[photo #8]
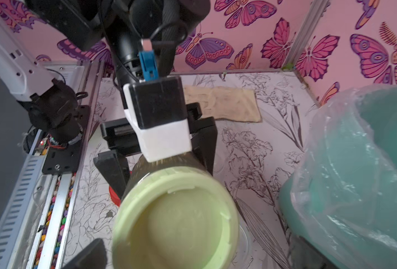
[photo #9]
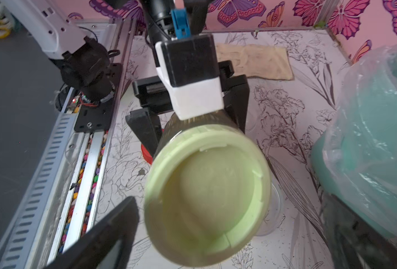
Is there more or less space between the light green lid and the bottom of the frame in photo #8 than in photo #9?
less
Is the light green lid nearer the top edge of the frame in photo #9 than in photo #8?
yes
